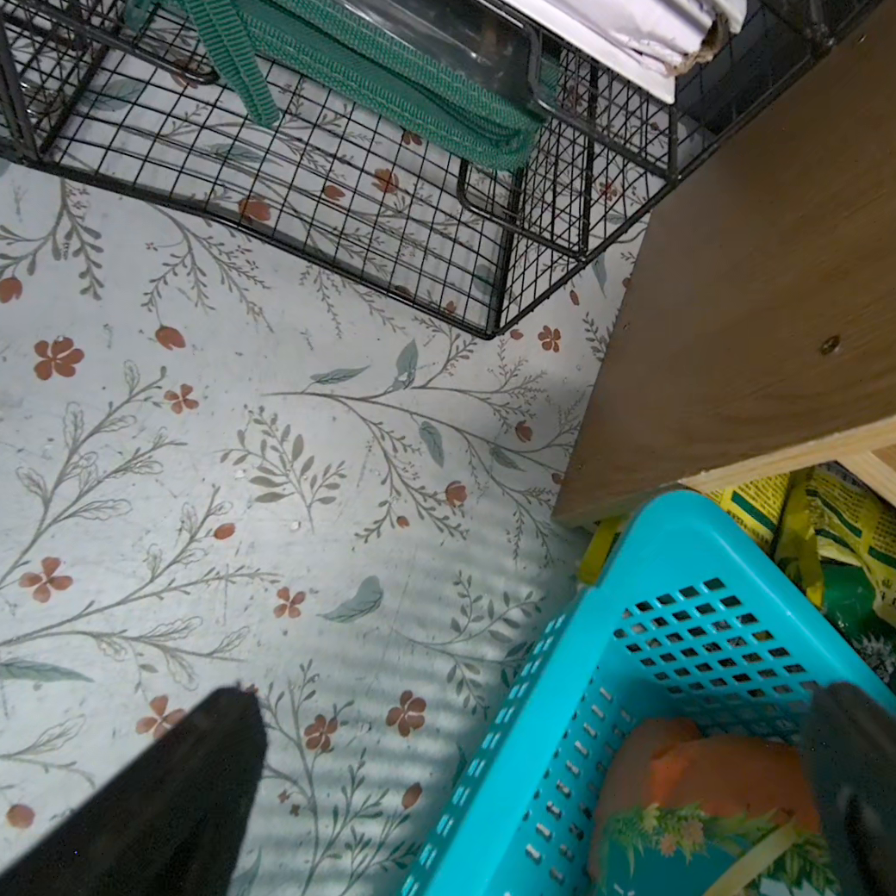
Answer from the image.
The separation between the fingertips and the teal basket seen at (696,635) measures 20 cm.
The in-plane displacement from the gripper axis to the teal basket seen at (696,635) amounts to 8 cm right and 13 cm down.
